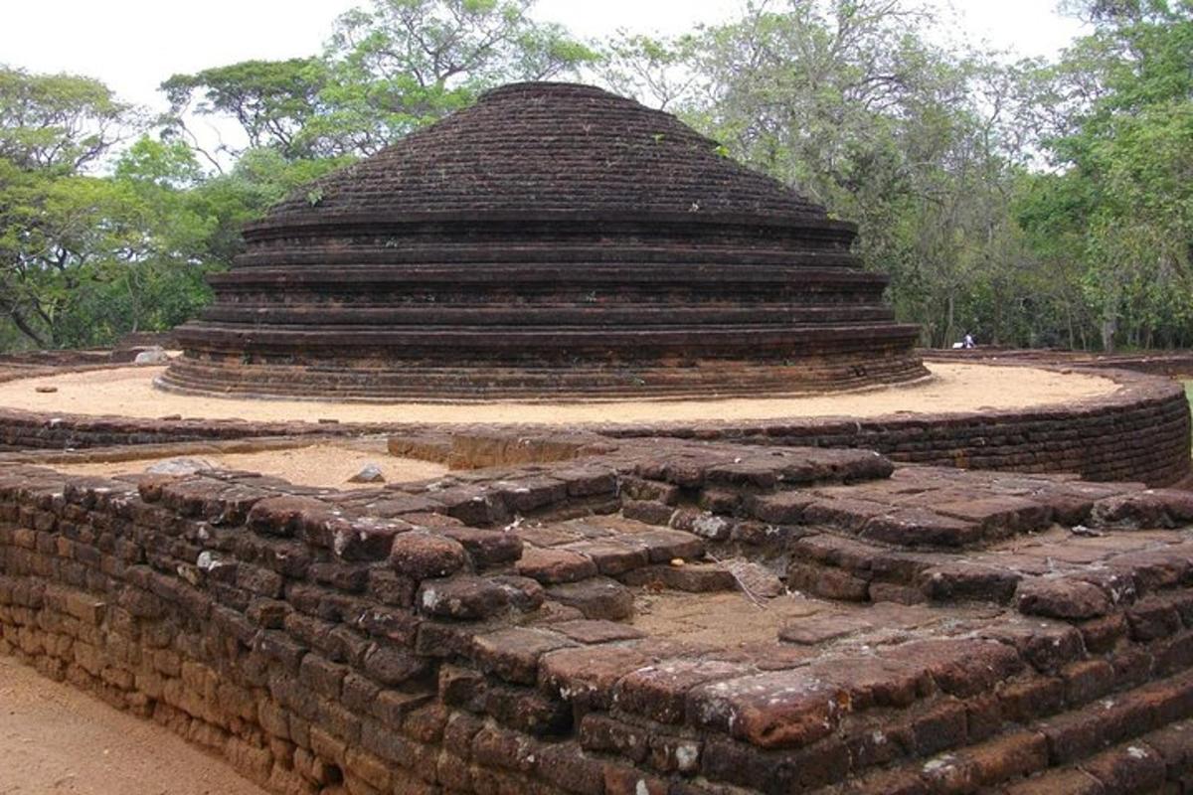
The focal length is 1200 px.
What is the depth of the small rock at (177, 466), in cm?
625.2
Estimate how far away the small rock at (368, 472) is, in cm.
641.0
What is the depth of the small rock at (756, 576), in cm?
410.2
